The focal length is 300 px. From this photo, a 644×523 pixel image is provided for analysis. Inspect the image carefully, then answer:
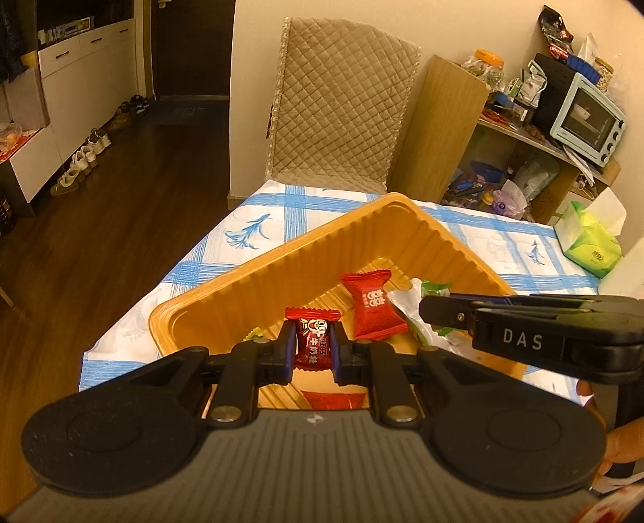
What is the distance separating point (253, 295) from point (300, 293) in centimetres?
5.1

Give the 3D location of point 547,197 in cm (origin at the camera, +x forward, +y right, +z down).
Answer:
(96.5, 98.0, -23.9)

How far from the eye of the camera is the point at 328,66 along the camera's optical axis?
2.532 ft

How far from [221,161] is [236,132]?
64.8cm

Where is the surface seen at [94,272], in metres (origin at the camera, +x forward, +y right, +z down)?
(1.075, -0.978, 0.081)

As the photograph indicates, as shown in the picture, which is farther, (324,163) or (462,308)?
(324,163)

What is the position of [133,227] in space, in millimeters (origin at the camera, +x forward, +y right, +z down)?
(1280, -888, -136)

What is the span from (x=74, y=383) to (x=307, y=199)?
1.09 meters

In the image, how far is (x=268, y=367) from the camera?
94 mm

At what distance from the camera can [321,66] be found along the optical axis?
0.77 m

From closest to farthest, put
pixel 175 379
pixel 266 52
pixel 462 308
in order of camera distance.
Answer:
pixel 175 379 → pixel 462 308 → pixel 266 52

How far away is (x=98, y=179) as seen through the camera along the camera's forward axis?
4.864ft

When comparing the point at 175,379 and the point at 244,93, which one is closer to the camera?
the point at 175,379

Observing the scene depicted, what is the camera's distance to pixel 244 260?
0.30m

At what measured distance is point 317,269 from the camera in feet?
0.87

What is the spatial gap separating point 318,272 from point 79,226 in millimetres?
1576

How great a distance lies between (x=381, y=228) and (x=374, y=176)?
790 millimetres

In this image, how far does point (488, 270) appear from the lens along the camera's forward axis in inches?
10.19

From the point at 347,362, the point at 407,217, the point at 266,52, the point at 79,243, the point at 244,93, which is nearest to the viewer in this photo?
the point at 347,362

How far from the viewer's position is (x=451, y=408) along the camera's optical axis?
0.189ft

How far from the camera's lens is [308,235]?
9.78 inches

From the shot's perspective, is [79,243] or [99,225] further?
[99,225]

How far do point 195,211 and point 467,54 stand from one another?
1.42 m
